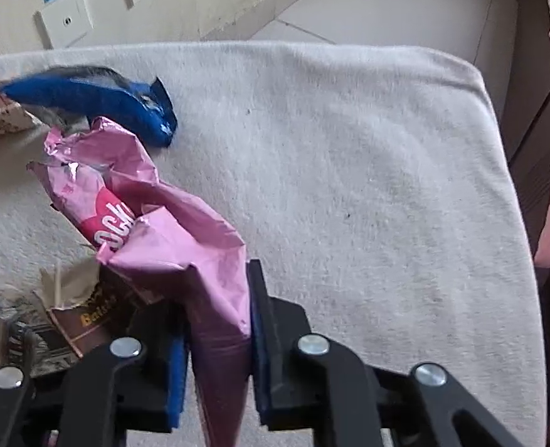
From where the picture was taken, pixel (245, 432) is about 17.9 cm away.
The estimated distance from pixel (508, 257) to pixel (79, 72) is 31.0 cm.
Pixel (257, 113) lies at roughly 27.1 cm from the camera.
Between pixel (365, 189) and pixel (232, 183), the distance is 8.7 cm.
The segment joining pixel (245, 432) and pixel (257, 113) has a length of 20.9 cm.
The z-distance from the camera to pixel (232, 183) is 24.3 cm.
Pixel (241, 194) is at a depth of 24.1 cm.
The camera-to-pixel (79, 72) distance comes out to 20.9 cm.
